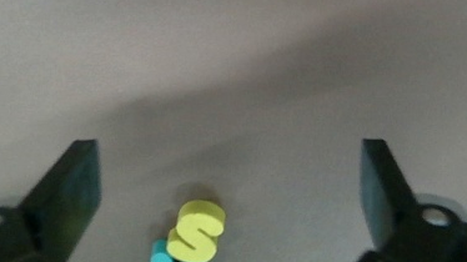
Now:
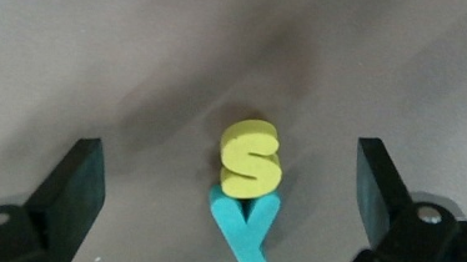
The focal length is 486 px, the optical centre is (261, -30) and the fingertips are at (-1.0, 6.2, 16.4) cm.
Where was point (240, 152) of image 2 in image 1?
[192, 225]
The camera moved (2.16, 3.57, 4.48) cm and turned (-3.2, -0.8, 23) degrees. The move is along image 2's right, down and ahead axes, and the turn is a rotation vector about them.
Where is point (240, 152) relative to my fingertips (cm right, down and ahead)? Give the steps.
Same point in image 1: (192, 225)
Lens distortion: small
Without the rotation = (192, 225) rotated by (3.2, 0.8, -23) degrees = (297, 197)
Shift in x = 297 − 240 = 57 px
Pixels from centre = 297 − 261 = 36 px
Depth = (focal length × move right − pixels from centre × move ahead) / shift = (486 × 2.16 − 36 × 4.48) / 57 = (1049.76 − 161.28) / 57 = 888.48 / 57 = 15.6 cm
Right of the camera = (x − centre x) × depth / focal length = (240 − 261) × 15.6 / 486 = -0.7 cm
Down from the camera = (y − centre y) × depth / focal length = (152 − (-30)) × 15.6 / 486 = 5.8 cm
From the fingertips = (right, down, depth) − fingertips = (-0.7, 5.8, 15.6) − (-1.0, 6.2, 16.4) = (0.3, -0.4, -0.8) cm
Between the fingers? yes
